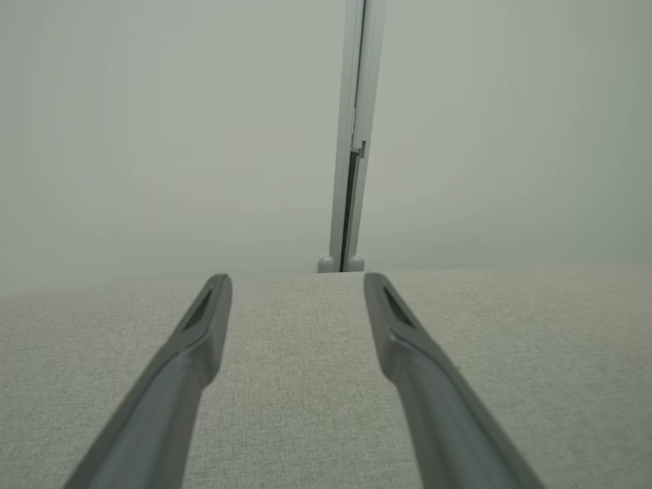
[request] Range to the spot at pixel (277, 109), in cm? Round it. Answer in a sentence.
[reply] From the lens, the spot at pixel (277, 109) is about 65 cm away.
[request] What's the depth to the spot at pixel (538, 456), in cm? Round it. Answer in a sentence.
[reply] The camera is separated from the spot at pixel (538, 456) by 21 cm.
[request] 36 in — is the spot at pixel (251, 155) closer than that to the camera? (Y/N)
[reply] Y
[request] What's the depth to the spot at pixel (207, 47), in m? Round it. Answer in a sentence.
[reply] The range from the camera to the spot at pixel (207, 47) is 0.59 m.
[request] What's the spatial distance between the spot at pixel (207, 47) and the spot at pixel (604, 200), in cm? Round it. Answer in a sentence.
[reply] The real-world distance between the spot at pixel (207, 47) and the spot at pixel (604, 200) is approximately 99 cm.
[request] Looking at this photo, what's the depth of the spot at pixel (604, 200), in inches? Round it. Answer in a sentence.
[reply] Along the camera's viewing axis, the spot at pixel (604, 200) is 34 in out.
